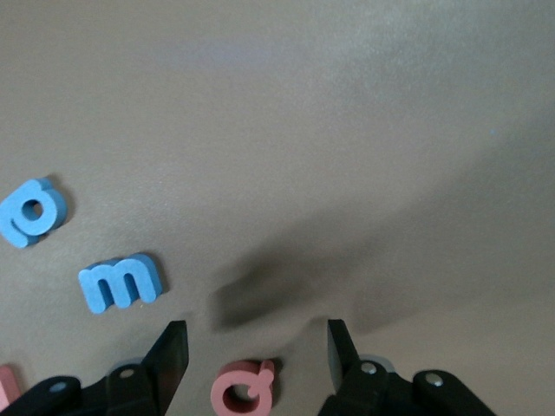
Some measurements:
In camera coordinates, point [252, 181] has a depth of 6 in.
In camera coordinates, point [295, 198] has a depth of 6 in.
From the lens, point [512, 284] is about 6 in away.
